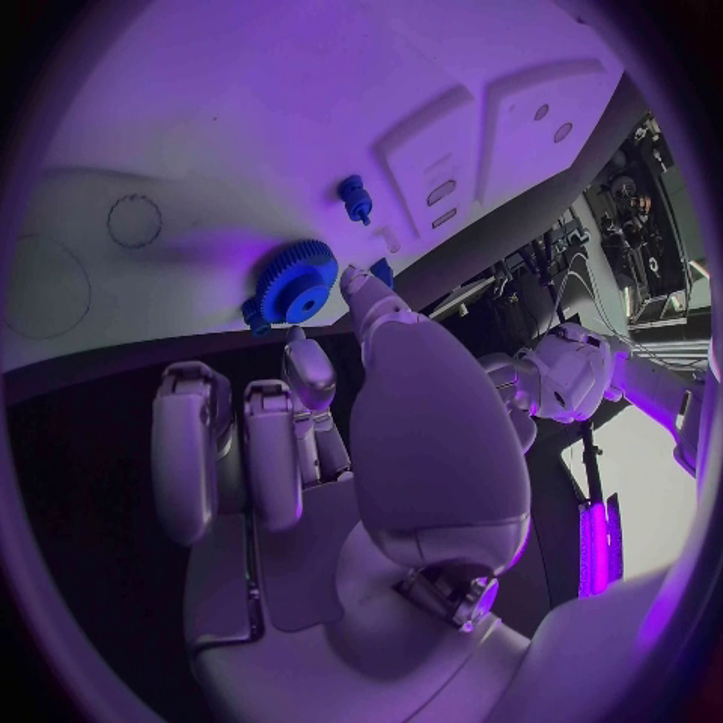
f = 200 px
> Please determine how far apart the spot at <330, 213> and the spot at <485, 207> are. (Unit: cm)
17.4 cm
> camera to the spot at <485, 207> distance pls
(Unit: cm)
16.6 cm
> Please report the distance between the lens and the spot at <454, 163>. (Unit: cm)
9.2 cm
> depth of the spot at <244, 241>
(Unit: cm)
9.2 cm
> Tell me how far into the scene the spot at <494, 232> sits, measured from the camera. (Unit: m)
0.258 m
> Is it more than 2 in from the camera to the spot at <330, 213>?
Yes
